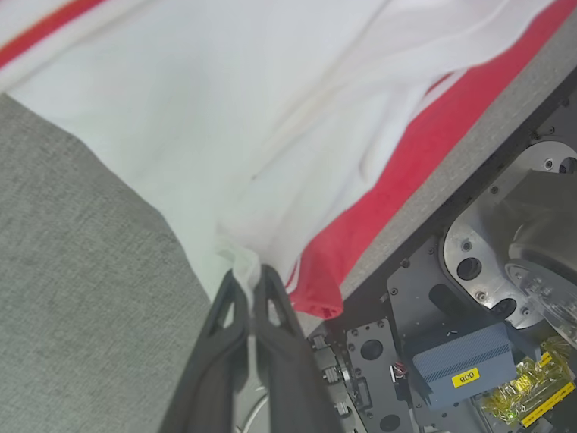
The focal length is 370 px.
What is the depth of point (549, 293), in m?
0.347
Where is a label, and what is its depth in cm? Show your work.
Position in the image: (564, 391)
Opposite edges: (523, 424), (573, 384)
Apparent size = √((573 - 523)² + (424 - 384)²) = 64 px
Actual size ≈ 8.1 cm
Distance from the camera = focal length · actual size / apparent size = 370 · 8.1 / 64 = 46.8 cm
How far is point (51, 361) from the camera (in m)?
0.152
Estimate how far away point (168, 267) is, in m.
0.148
